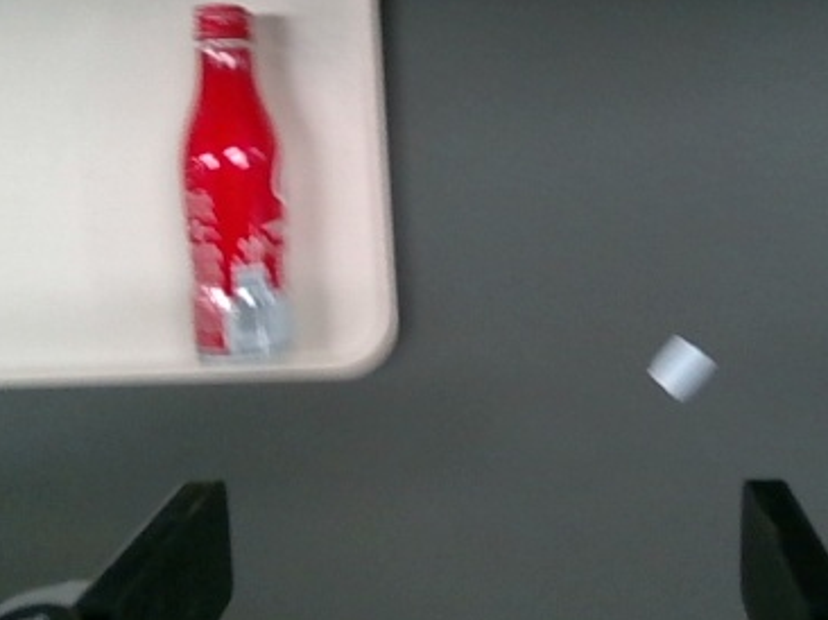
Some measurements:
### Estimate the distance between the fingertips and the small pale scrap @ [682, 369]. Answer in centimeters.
36.5

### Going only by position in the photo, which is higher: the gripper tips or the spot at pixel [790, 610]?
the gripper tips

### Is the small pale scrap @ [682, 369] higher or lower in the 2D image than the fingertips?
higher

